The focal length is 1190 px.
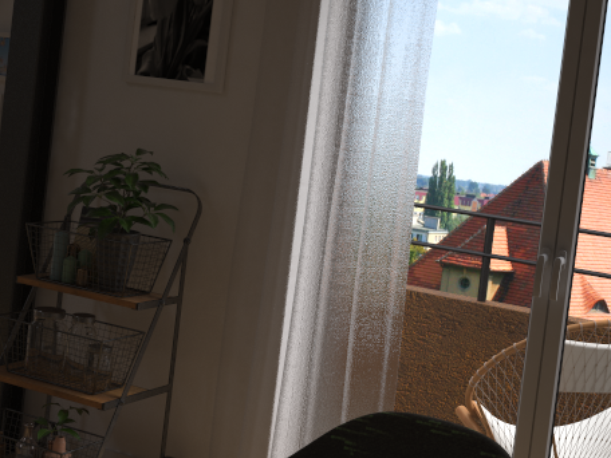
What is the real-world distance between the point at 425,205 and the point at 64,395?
1.32 meters

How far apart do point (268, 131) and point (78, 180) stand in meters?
0.83

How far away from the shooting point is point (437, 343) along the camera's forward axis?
3963mm

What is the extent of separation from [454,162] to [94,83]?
4.41ft

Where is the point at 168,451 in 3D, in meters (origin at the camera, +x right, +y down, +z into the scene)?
(-0.48, 0.77, 4.19)

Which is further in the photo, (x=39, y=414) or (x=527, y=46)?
(x=39, y=414)

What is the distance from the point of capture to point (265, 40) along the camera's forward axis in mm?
3886

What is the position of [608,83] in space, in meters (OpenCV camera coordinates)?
(0.94, -0.45, 3.66)

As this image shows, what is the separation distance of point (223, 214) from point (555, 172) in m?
1.12

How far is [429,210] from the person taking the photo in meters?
3.95

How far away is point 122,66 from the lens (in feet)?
13.7

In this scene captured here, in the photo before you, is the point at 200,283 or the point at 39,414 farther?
the point at 39,414

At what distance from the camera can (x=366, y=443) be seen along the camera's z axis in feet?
7.95

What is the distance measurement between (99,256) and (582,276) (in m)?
1.54

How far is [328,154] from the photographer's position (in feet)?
12.5

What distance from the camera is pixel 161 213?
12.9 ft

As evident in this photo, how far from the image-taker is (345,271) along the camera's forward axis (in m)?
3.79

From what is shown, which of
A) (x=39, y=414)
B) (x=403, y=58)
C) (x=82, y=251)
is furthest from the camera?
(x=39, y=414)

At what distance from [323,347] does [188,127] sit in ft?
3.00

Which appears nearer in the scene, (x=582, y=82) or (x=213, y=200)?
(x=582, y=82)

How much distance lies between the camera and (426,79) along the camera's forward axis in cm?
366

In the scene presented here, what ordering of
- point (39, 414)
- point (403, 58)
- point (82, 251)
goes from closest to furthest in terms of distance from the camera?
1. point (403, 58)
2. point (82, 251)
3. point (39, 414)

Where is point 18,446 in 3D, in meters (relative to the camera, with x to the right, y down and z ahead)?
(-0.92, 0.69, 3.83)
